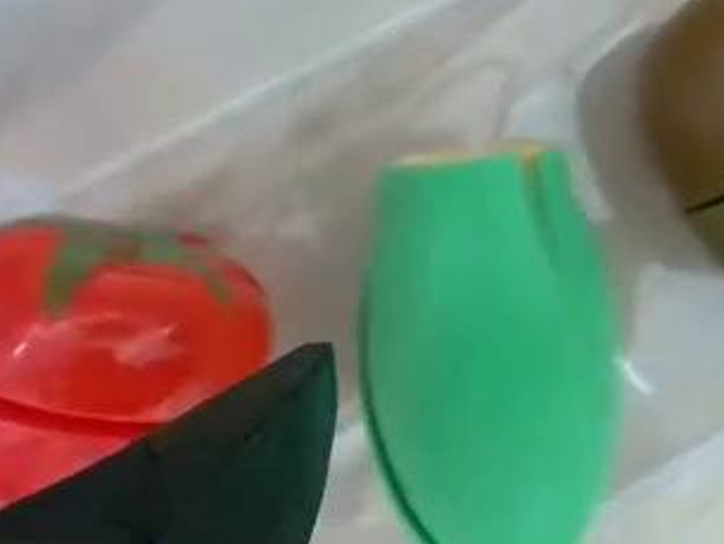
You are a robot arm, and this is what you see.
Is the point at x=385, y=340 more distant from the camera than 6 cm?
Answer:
yes
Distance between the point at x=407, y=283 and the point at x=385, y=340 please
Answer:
1.1 cm
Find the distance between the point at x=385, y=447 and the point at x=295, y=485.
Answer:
4.4 cm
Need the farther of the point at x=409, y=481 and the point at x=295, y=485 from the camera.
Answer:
the point at x=409, y=481
